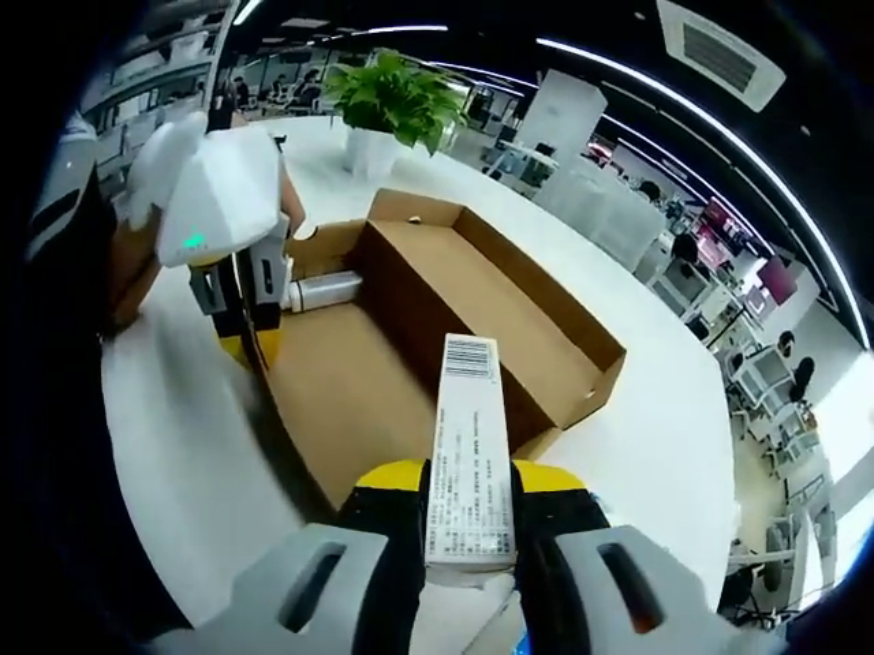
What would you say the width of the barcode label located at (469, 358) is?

0.022m

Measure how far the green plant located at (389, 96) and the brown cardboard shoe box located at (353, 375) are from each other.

0.603m

